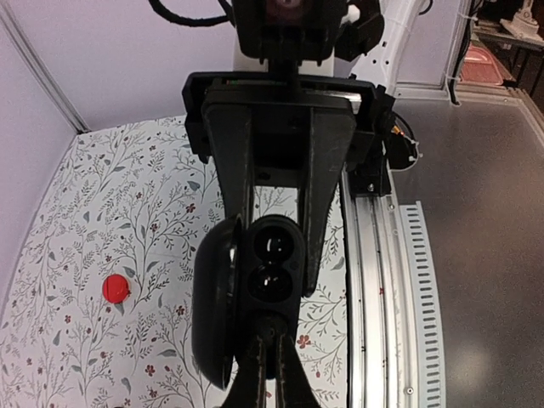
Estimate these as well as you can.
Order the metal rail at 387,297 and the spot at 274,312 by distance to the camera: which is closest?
The spot at 274,312.
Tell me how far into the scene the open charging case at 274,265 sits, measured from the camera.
0.103 m.
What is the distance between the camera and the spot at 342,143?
0.119 m.
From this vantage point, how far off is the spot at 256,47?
0.094 m.
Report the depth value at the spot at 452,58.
0.500 m.
